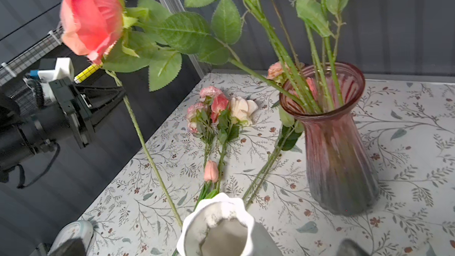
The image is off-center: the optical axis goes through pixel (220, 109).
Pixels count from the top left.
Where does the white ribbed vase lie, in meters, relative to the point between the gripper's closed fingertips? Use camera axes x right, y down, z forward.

(0.017, 0.069, 0.150)

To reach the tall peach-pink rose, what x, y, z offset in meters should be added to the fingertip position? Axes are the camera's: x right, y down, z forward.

(-0.101, -0.125, 0.123)

